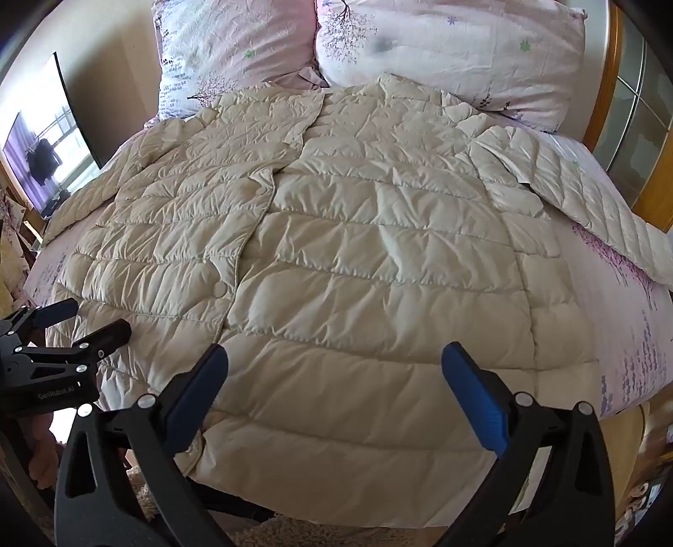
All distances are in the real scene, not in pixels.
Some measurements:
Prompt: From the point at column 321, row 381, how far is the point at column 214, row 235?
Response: about 13.2 centimeters

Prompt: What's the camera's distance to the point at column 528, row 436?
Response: about 4.6 centimeters

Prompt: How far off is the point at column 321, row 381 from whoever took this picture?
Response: about 12.3 centimeters

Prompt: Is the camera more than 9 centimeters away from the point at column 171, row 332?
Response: yes

